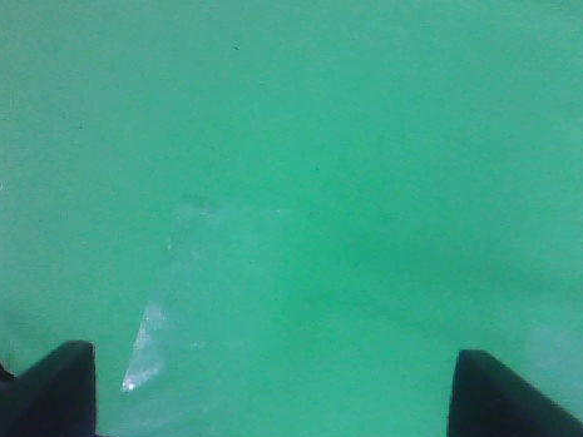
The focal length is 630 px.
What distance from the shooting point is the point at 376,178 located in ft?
1.083

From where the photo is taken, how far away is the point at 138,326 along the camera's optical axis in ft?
1.040

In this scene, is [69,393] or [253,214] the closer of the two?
[69,393]

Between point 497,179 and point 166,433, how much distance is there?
217mm

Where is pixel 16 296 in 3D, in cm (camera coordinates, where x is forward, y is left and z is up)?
(31.2, 13.7, -3.9)

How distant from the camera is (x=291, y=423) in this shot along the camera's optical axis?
1.055ft

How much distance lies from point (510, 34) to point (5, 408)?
32.3 centimetres

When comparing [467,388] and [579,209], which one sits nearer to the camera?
[467,388]

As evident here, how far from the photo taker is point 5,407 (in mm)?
87

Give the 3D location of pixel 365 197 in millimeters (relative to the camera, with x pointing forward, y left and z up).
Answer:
(329, -39, 11)

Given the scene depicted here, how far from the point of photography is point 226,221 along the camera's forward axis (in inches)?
12.66

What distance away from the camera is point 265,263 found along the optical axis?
32.3 centimetres

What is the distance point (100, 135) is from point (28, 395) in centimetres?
24.2

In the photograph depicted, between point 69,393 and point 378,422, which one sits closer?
point 69,393

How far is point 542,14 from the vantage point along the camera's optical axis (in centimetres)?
34.2

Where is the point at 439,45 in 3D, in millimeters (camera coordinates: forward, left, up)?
(335, -78, 91)

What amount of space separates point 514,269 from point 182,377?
0.183 m

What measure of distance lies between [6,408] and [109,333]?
9.34 inches

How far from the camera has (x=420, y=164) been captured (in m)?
0.333

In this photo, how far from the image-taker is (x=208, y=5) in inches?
12.70

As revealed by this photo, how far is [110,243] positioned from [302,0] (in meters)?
0.159
